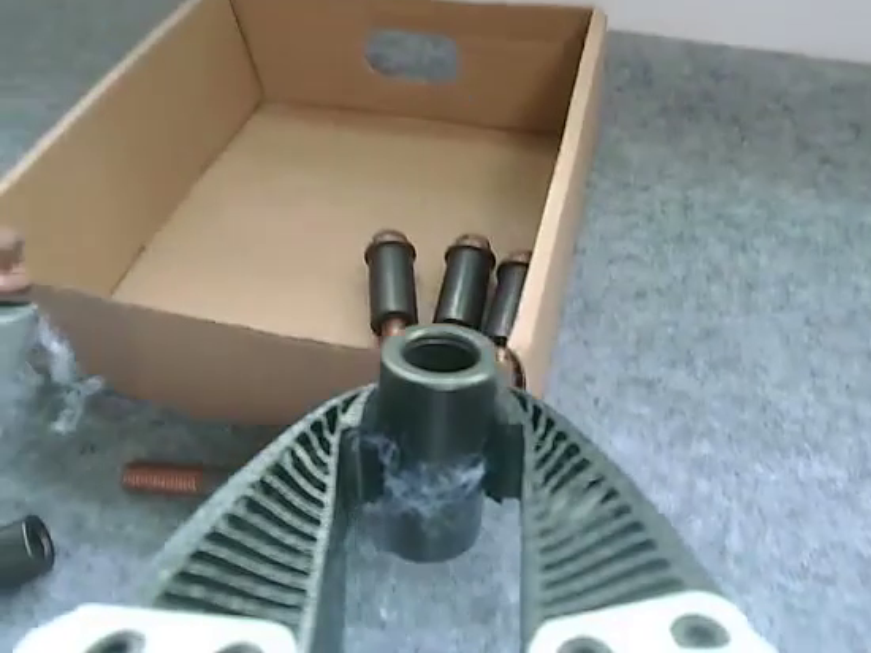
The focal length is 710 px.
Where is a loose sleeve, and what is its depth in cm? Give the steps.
Position in the image: (24, 546)
Endpoints: (27, 515), (27, 582)
Span in pixels = 582 - 515 = 67 px
Actual span: about 2.0 cm
Distance = focal length * actual span / span in pixels = 710 * 2.0 / 67 = 21.2 cm
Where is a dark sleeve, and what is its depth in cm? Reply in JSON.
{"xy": [436, 417], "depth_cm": 10.5}
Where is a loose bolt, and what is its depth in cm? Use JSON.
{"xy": [167, 481], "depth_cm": 23.9}
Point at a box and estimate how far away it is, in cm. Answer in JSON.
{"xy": [562, 195], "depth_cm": 23.1}
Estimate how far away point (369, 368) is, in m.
0.198
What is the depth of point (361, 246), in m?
0.321
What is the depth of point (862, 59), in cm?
39.5
